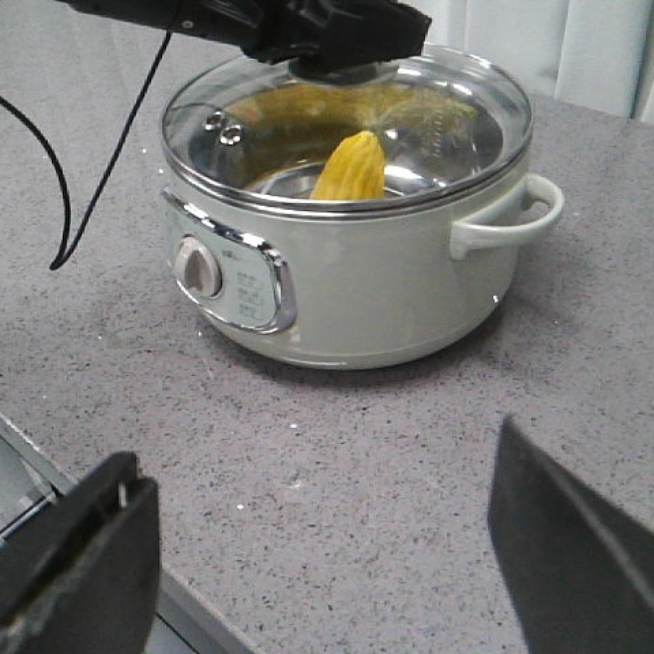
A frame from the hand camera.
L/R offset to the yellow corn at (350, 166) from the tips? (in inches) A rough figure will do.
My estimate is 1 inch right.
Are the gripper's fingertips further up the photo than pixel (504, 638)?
Yes.
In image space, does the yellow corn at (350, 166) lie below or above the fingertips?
The yellow corn at (350, 166) appears above the fingertips in the 2D image.
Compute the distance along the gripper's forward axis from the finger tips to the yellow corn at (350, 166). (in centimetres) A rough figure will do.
That'd be 38 centimetres.
